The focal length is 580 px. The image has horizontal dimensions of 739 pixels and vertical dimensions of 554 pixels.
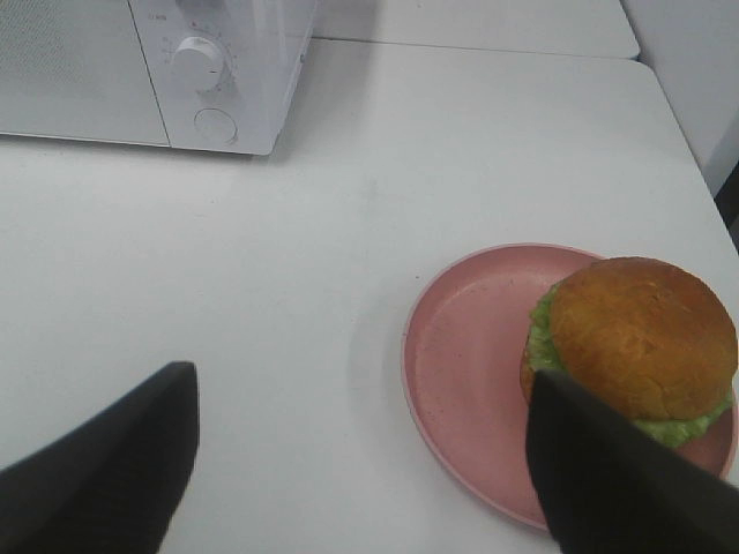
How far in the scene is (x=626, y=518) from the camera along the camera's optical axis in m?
0.085

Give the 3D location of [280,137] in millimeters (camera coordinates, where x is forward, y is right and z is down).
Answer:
(554, -87, -113)

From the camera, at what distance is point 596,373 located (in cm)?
31.1

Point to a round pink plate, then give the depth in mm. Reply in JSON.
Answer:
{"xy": [462, 369], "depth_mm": 393}

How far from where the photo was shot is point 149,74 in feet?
1.511

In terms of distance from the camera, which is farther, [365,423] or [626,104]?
[626,104]

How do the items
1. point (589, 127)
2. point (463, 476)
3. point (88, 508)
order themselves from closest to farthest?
point (88, 508) → point (463, 476) → point (589, 127)

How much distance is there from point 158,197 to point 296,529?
29.8cm

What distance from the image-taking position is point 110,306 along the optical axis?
0.418m

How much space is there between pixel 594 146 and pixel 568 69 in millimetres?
136

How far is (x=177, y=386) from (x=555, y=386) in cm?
6.9

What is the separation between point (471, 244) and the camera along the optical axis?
1.544 feet

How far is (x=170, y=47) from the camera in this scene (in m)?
0.441

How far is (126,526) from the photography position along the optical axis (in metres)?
0.084

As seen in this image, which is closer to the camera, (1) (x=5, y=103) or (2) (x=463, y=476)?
(2) (x=463, y=476)

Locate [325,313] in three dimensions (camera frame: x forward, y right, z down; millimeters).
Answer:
(419, -33, 42)

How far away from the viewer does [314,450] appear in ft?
1.156

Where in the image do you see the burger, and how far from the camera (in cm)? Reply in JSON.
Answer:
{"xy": [641, 335], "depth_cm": 30.1}

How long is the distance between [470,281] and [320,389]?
0.145m
